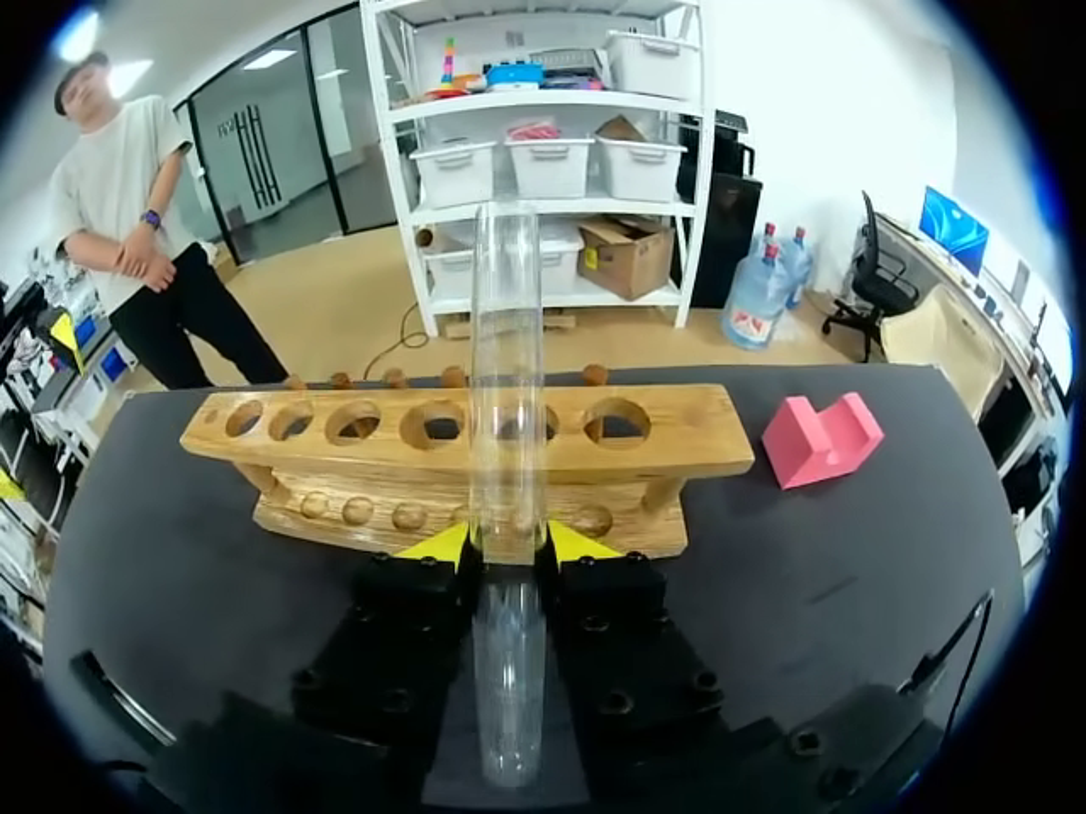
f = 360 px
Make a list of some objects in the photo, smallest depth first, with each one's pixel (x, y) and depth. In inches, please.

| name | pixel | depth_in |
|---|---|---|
| wooden test tube rack | [367, 470] | 4.2 |
| white metal shelf | [477, 102] | 34.5 |
| white plastic storage bin | [649, 172] | 40.2 |
| white plastic storage bin | [550, 168] | 41.1 |
| white plastic storage bin | [459, 173] | 41.9 |
| white metal shelf | [423, 216] | 46.4 |
| large blue water bottle | [761, 289] | 46.7 |
| cardboard box | [630, 256] | 49.5 |
| white plastic storage bin | [560, 241] | 51.6 |
| large blue water bottle | [796, 258] | 54.1 |
| white metal shelf | [447, 297] | 58.7 |

